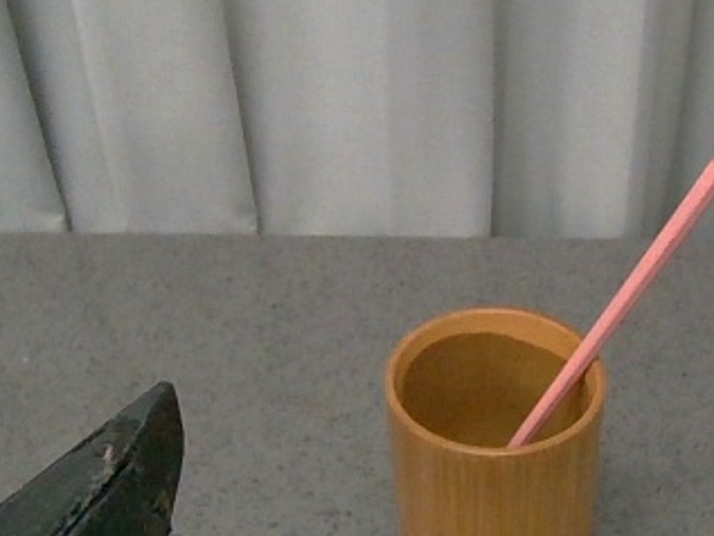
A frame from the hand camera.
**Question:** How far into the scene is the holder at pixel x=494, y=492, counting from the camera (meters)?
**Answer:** 0.313

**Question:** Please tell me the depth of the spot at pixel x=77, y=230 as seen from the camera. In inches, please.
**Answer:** 27.3

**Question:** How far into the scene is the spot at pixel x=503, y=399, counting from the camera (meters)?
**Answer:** 0.379

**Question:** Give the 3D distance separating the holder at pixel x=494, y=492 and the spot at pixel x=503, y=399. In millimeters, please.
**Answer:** 71

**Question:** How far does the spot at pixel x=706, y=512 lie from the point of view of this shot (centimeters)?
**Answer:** 42.7

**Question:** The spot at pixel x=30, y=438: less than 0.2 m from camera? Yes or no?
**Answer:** no

